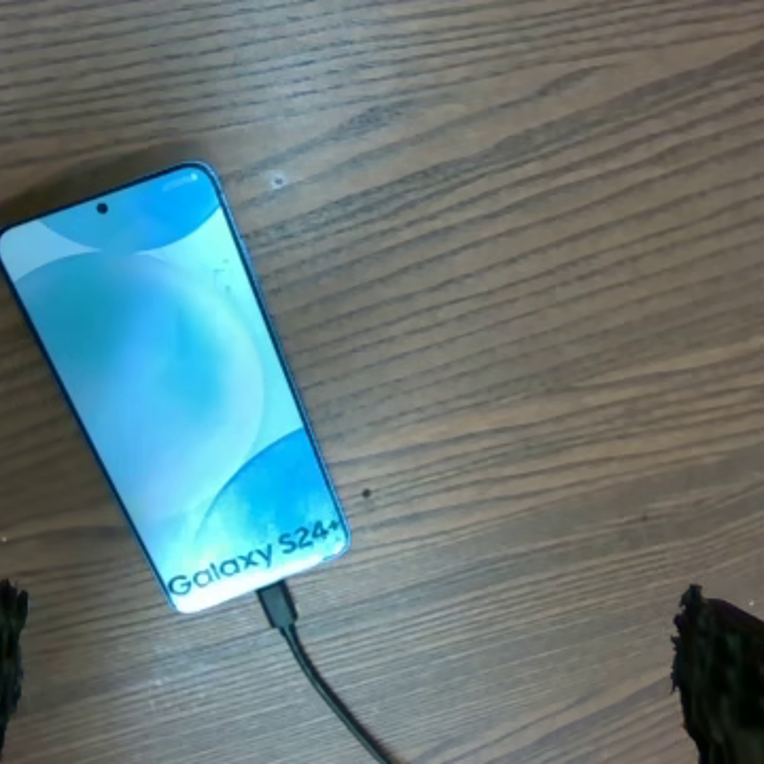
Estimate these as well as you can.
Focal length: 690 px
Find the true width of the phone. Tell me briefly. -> Something like 2.9 in.
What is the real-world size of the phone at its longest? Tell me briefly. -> Approximately 6.1 in.
